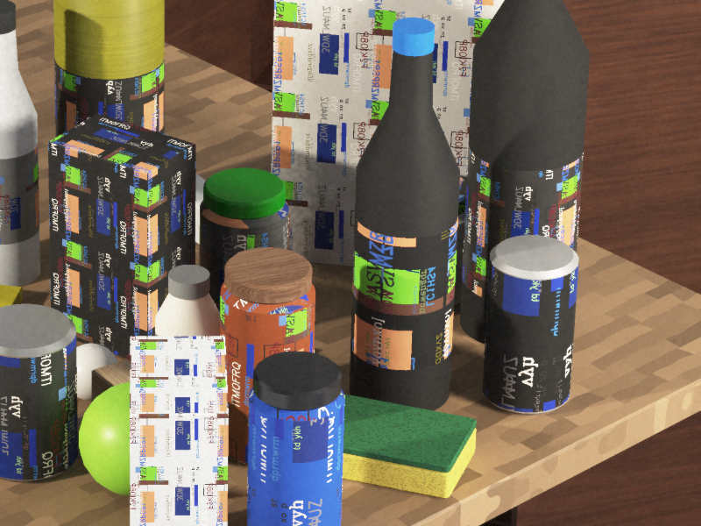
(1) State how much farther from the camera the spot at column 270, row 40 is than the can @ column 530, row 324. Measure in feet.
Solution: That's about 4.1 feet.
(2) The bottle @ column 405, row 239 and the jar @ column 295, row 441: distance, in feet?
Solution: Approximately 0.7 feet.
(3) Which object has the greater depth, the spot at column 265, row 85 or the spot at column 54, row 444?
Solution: The spot at column 265, row 85, I'd say.
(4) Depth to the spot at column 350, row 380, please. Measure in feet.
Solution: The spot at column 350, row 380 sits about 8.1 feet away.
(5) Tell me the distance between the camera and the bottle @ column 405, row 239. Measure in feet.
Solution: I'd estimate 7.8 feet.
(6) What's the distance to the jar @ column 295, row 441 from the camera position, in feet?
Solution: The camera is 7.3 feet from the jar @ column 295, row 441.
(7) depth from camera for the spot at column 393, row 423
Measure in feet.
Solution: About 7.8 feet from the camera.
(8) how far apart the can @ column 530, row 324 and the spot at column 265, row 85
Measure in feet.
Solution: Roughly 4.1 feet.
